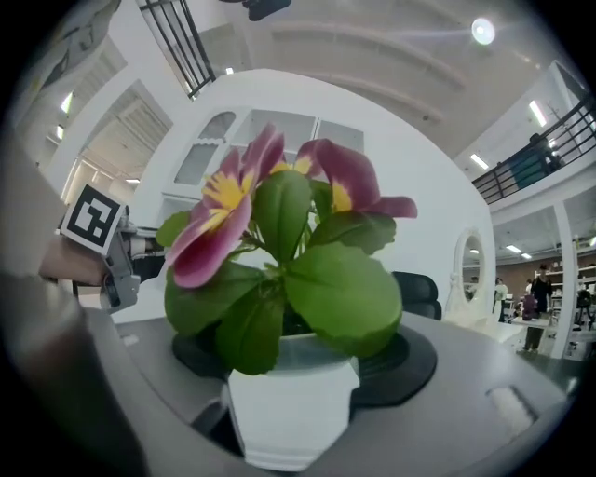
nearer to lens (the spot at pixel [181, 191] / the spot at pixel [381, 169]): The spot at pixel [181, 191]
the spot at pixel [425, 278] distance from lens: 64.7 centimetres
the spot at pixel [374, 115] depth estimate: 104.0 centimetres
